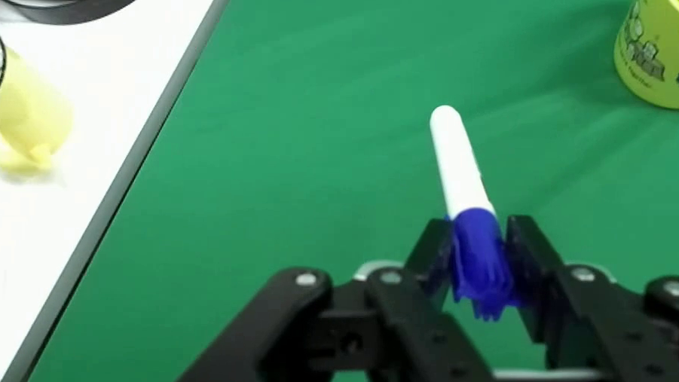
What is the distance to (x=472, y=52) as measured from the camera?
0.403 meters

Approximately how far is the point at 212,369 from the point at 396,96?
13.02 inches

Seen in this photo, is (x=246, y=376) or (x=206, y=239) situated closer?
(x=246, y=376)

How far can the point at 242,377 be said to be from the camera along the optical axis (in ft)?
0.309

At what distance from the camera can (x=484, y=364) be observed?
0.290 feet

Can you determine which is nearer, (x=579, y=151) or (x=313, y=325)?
(x=313, y=325)

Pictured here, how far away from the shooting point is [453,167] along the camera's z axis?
0.197 metres

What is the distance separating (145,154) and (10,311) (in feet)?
0.475

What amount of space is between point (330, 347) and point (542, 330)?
61 mm

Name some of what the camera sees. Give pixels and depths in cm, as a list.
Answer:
- yellow cup (37, 110): 40.9 cm
- marker (463, 178): 18.9 cm

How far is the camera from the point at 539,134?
37.6 centimetres

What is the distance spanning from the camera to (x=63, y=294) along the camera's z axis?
0.413 meters

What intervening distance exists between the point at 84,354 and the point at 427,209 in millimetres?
258

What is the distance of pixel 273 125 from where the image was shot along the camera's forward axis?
16.45 inches

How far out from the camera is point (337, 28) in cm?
43.0

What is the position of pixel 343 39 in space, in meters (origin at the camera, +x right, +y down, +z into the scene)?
(0.003, -0.117, 0.427)

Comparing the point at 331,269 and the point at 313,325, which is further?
the point at 331,269

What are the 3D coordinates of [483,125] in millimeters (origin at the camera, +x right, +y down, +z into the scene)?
(102, -47, 386)
